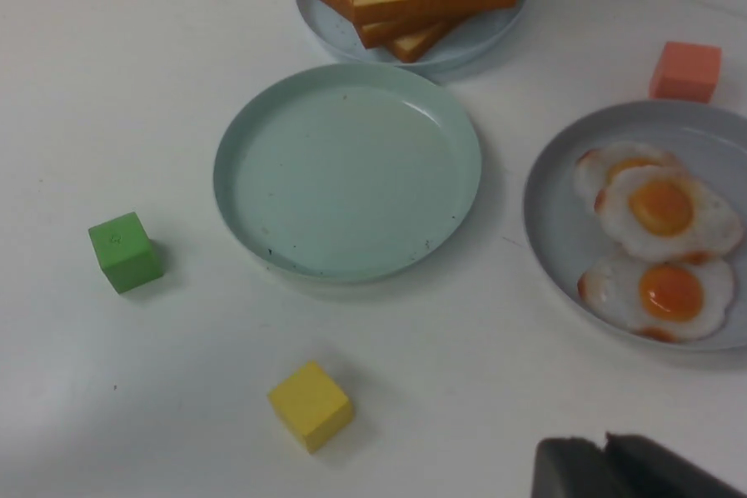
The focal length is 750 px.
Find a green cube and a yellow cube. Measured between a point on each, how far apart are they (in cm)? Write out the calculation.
Green cube: pixel (131, 266), depth ≈ 50.7 cm
Yellow cube: pixel (308, 400), depth ≈ 43.6 cm
Gap in the image plane ≈ 14.3 cm
Depth gap = 50.7 − 43.6 = 7.1 cm
Straight-line distance = √(gap in the image plane² + depth gap²) = √(14.3² + 7.1²) = 16.0 cm
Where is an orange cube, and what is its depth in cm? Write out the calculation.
Pixel: (689, 62)
Opposite edges: (682, 99), (689, 43)
Size in pixels = √((689 − 682)² + (99 − 43)²) = 56 px
Real size ≈ 3.9 cm
Depth = focal length × real size ÷ size in pixels = 750 × 3.9 ÷ 56 = 52.2 cm
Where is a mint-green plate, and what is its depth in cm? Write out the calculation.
Pixel: (349, 158)
Opposite edges: (214, 172), (480, 172)
Size in pixels = 480 − 214 = 266 px
Real size ≈ 18.7 cm
Depth = focal length × real size ÷ size in pixels = 750 × 18.7 ÷ 266 = 52.7 cm
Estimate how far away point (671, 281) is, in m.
0.47
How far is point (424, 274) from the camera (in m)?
0.51
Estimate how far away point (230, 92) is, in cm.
60.2
